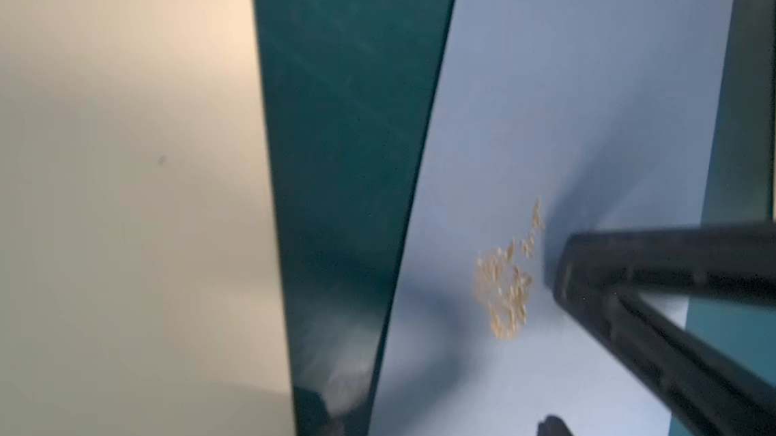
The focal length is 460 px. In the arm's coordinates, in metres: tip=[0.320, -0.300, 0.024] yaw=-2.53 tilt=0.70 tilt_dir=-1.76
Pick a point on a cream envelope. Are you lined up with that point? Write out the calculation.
Cream envelope: pixel (3, 116)
Spot straight below the gripper: (416, 398)
Gap right in the picture ≈ -0.070 m
Gap up in the picture ≈ 0.057 m
Picture right, in the arm's axes = (cos(yaw), sin(yaw)) = (cos(-2.53), sin(-2.53)) = (-0.819, -0.574)
Picture up, in the arm's axes = (-sin(yaw), cos(yaw)) = (0.574, -0.819)
Move = gap right · picture right + gap up · picture up = -0.070 · (-0.819, -0.574) + 0.057 · (0.574, -0.819) = (0.090, -0.007) m
Target = tip + move = (0.320, -0.300) + (0.090, -0.007) = (0.410, -0.307) m
Length of the move = √(0.090² + (-0.007)²) = 0.090 m
Lined up (within 0.02 m)? 0.090 ≥ 0.02, so no
